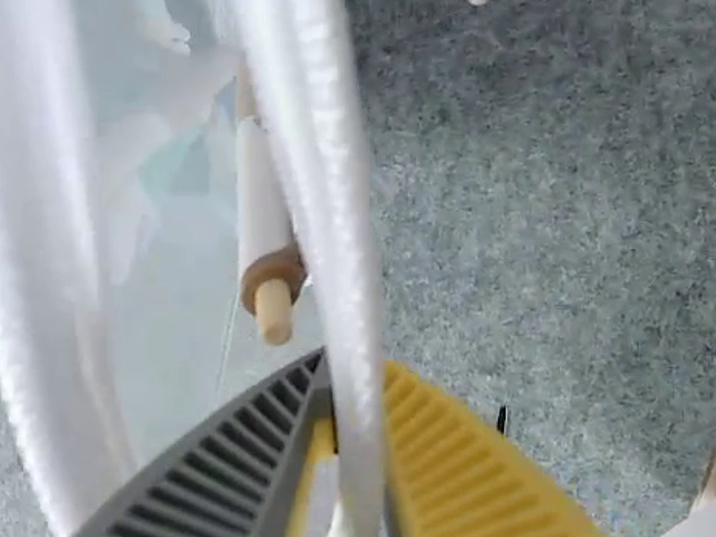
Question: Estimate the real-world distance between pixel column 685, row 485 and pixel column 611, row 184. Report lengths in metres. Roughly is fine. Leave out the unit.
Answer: 0.11

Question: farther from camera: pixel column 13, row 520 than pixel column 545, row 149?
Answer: yes

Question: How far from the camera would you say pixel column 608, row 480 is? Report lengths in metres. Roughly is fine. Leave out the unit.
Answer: 0.26

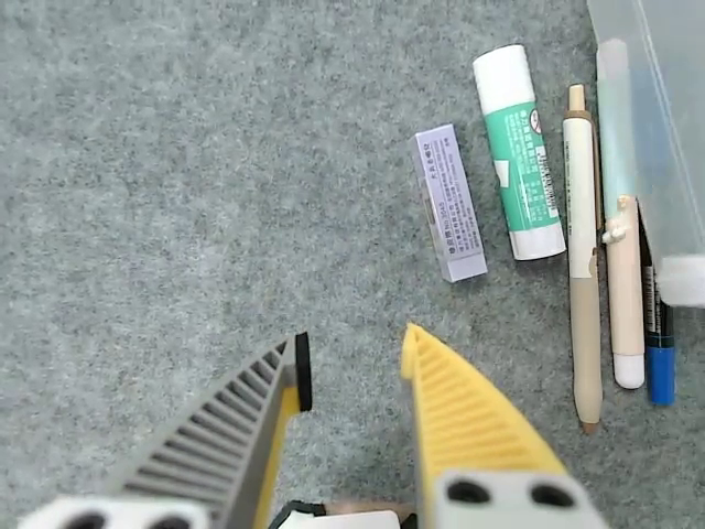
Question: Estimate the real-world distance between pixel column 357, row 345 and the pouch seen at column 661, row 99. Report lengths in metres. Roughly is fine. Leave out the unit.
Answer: 0.16

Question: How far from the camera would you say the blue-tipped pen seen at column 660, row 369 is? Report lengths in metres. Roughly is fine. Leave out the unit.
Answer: 0.21

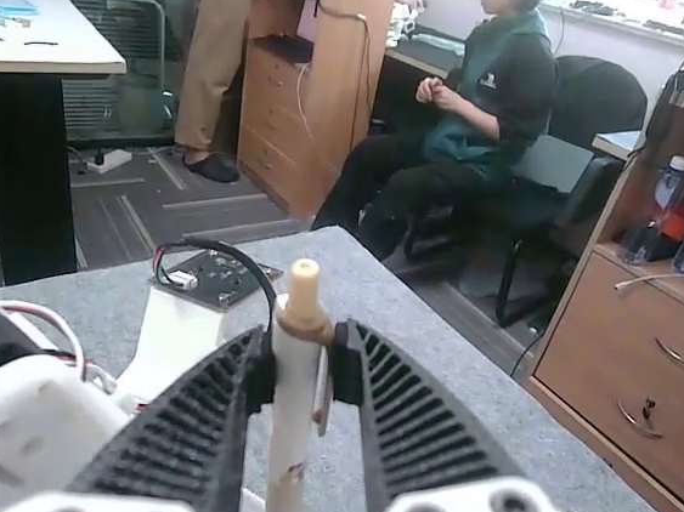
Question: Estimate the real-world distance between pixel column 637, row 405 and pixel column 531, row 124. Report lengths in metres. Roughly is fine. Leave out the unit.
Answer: 0.67

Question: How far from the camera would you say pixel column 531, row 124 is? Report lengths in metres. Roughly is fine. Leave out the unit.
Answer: 1.34

